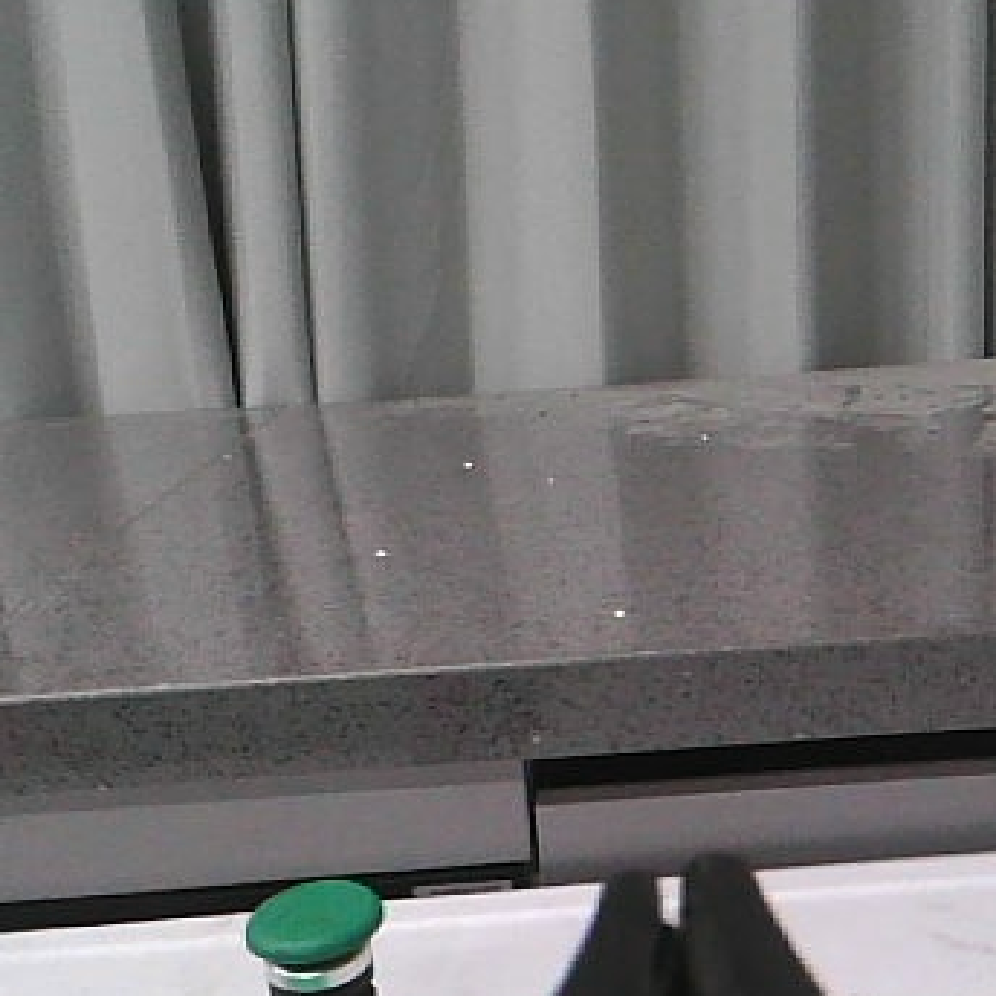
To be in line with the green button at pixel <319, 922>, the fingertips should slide 4.0 inches to the left.
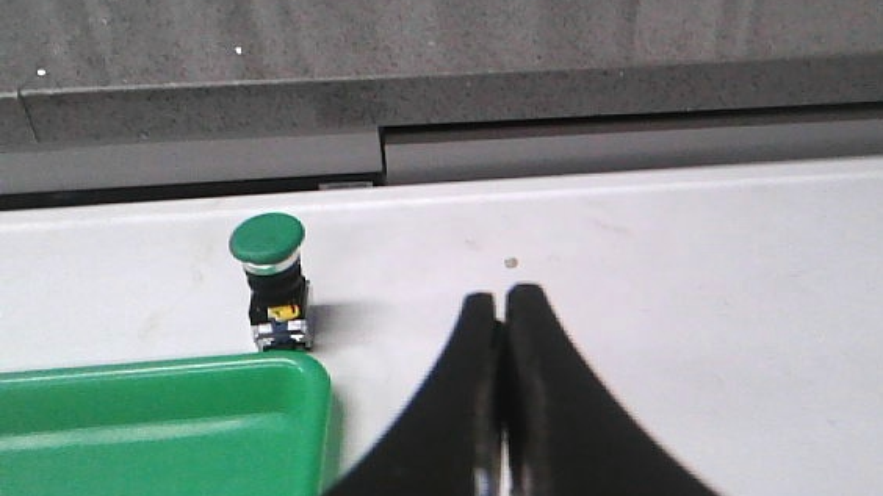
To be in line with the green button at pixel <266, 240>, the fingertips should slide 4.9 inches to the left.
